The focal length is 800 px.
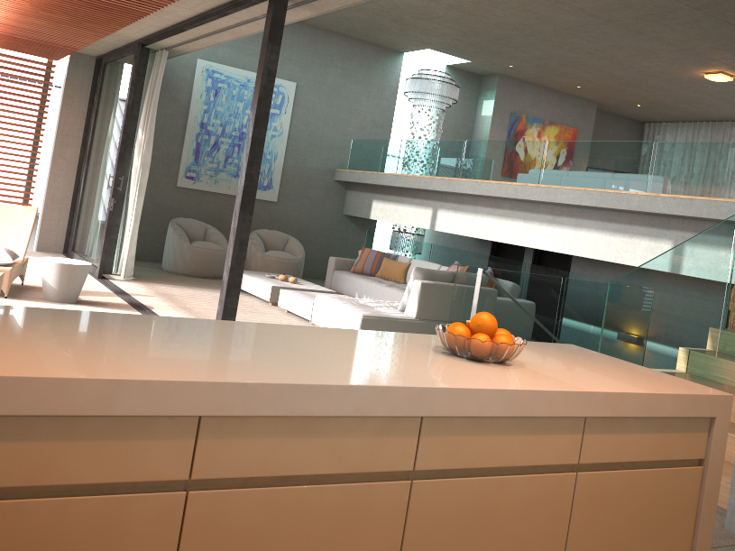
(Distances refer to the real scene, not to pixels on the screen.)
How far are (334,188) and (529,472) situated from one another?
38.8 feet

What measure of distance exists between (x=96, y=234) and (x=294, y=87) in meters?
4.59

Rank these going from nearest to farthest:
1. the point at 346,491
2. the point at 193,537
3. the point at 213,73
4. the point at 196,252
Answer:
the point at 193,537 → the point at 346,491 → the point at 196,252 → the point at 213,73

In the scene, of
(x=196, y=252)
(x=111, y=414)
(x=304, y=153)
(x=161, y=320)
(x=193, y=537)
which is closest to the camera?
(x=111, y=414)

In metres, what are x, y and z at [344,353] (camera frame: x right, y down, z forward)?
(-0.07, 0.23, 2.42)

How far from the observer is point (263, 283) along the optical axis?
394 inches

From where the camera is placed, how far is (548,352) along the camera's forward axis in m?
3.14

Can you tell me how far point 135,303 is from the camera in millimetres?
8434

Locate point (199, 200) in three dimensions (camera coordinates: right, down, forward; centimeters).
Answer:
(-270, -121, 1287)

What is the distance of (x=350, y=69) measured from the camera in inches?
544

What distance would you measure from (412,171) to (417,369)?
10.0m

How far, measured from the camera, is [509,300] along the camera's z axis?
7775 millimetres

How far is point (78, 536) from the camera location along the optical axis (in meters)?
1.77

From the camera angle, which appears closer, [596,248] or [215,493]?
[215,493]

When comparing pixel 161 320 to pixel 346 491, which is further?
pixel 161 320

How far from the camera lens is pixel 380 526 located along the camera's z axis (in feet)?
7.07

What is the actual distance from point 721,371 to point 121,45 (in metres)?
8.23

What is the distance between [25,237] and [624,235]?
6.35 metres

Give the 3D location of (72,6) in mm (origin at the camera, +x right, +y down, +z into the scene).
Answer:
(-2722, -2476, 7244)

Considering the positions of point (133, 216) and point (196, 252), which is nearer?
point (133, 216)

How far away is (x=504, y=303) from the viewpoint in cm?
775

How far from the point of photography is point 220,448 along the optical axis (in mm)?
1897

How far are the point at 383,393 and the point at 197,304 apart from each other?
7.23 metres
